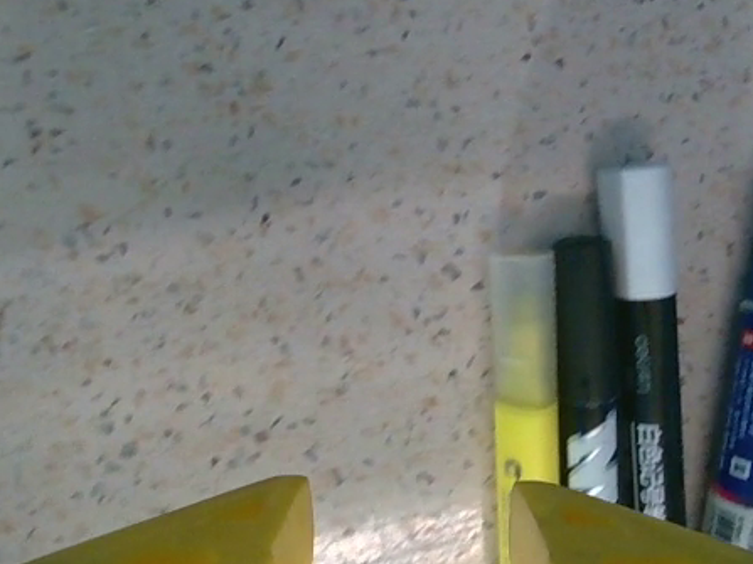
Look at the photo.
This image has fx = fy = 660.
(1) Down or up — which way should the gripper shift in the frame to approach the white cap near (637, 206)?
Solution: up
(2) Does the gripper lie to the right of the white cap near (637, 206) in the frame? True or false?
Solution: false
